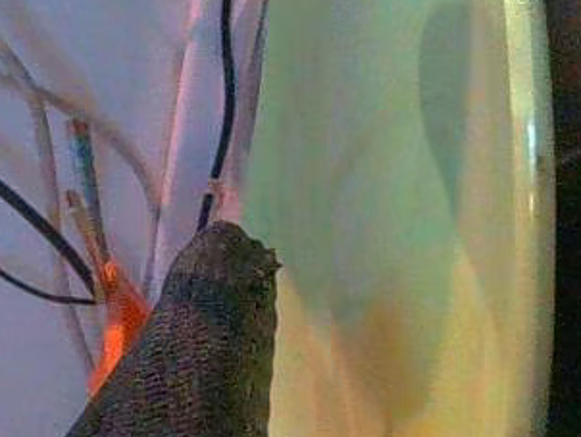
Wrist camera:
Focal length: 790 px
Of point (343,278) and point (135,22), the lower depth value goes to point (343,278).
The z-distance from the camera to point (133,216) is 0.492 m.
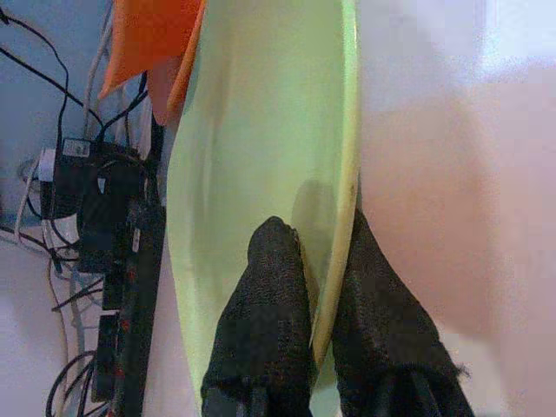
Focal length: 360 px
Of point (95,115) and point (532,229), the lower depth value goes to point (532,229).
The z-distance from the camera to point (431,188) is 0.092 m.
